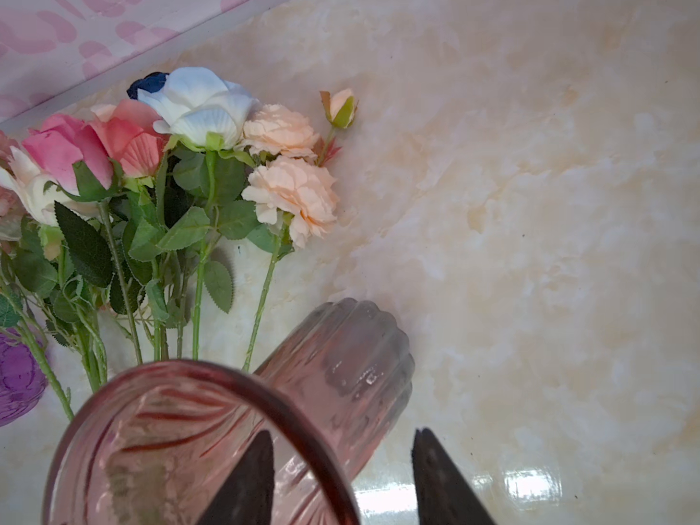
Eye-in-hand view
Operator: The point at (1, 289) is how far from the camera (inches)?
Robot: approx. 11.3 inches
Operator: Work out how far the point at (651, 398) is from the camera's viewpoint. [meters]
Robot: approx. 0.242 meters
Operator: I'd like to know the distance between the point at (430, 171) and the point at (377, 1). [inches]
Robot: approx. 6.3 inches
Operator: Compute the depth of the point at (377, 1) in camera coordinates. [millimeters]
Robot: approx. 300 millimeters
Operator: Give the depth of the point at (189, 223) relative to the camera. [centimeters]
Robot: approx. 25.7 centimeters
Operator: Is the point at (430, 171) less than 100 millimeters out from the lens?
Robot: no
